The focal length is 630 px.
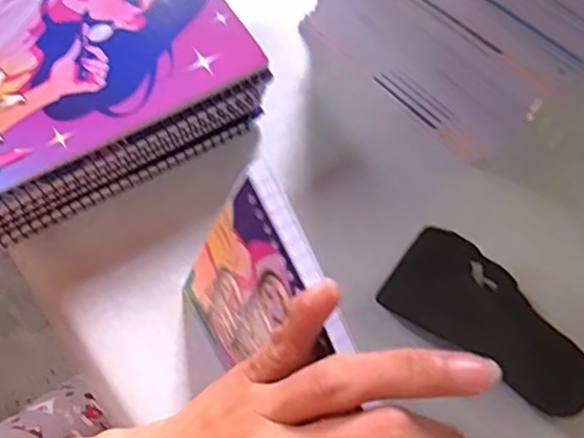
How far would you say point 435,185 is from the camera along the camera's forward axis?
0.400 metres

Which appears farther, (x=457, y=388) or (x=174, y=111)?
(x=174, y=111)

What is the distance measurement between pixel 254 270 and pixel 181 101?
0.422 ft

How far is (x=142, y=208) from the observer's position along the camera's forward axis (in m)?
0.364

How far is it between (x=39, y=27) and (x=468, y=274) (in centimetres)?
28.0

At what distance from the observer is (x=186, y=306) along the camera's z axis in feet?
1.149

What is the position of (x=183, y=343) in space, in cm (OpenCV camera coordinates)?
(-6.2, 7.0, 34.6)

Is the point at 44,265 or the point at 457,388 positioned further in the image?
the point at 44,265

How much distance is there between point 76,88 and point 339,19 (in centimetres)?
17.6

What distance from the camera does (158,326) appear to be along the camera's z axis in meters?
0.345

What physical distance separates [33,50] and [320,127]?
0.180 meters

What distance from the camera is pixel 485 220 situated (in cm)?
40.2

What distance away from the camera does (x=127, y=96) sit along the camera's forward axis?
0.328m

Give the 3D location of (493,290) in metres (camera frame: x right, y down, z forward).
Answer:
(0.109, 0.040, 0.378)

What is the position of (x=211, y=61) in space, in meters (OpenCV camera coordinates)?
(-0.047, -0.088, 0.347)

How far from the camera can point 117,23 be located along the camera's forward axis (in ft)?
1.127

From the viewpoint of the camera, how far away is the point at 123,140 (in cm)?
32.5

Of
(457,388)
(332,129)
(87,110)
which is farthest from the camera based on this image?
(332,129)

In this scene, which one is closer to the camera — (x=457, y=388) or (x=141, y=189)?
(x=457, y=388)

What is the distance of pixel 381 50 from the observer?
0.405m

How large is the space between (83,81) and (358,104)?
0.176 m

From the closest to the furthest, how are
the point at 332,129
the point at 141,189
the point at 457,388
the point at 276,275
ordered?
1. the point at 457,388
2. the point at 276,275
3. the point at 141,189
4. the point at 332,129

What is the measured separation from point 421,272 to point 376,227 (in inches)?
1.43
